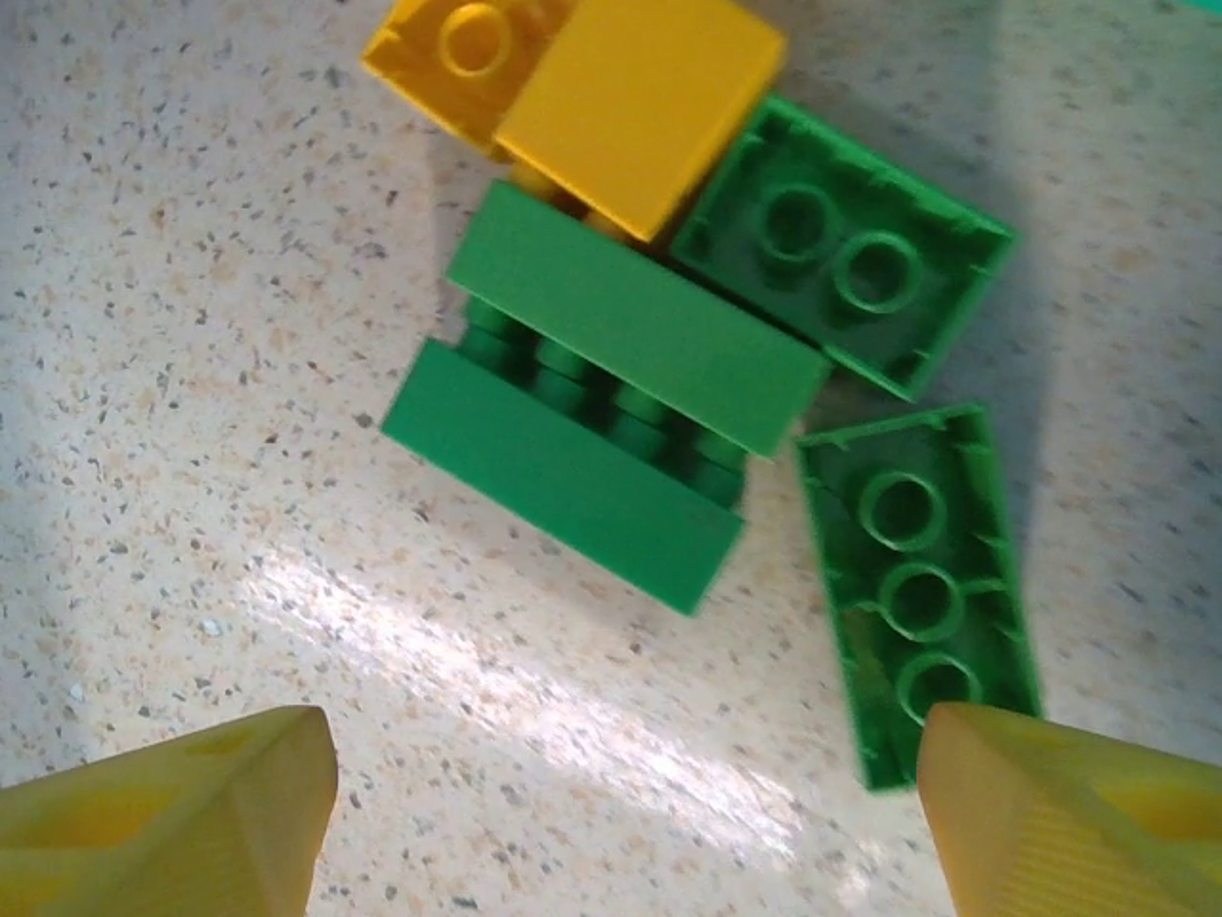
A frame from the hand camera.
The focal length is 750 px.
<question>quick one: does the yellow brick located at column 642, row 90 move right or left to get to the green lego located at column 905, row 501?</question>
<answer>right</answer>
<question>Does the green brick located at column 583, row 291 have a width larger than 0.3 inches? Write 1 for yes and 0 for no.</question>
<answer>1</answer>
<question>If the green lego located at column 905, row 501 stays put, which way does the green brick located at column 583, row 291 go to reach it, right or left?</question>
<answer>right</answer>
